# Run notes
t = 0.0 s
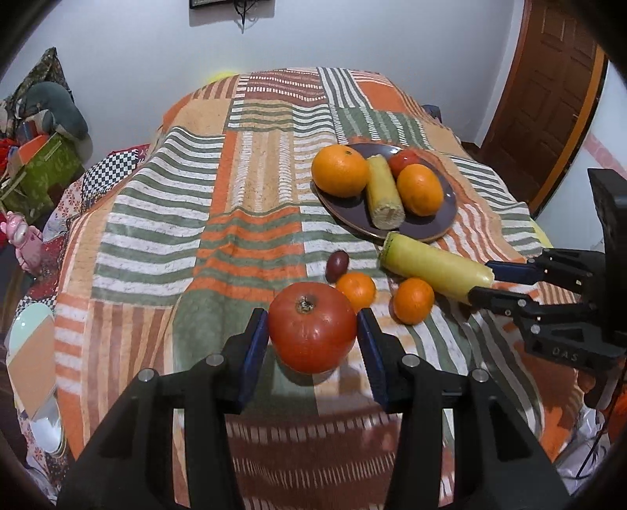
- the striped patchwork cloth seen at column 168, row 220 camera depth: 23 centimeters
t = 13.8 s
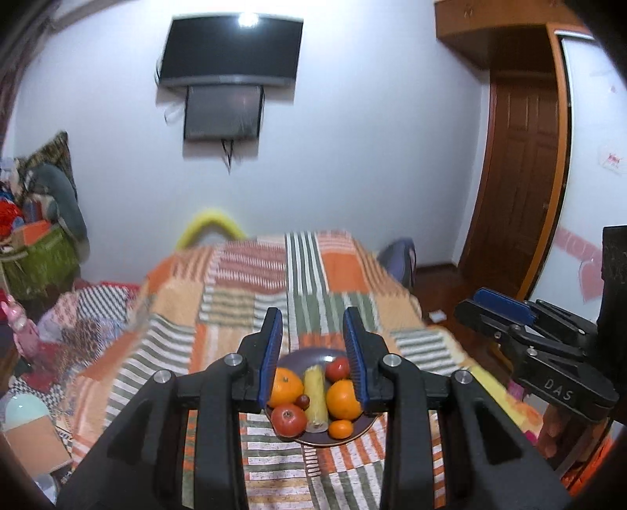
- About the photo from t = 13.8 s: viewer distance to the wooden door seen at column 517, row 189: 137 centimeters
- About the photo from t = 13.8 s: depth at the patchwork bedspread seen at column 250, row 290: 53 centimeters
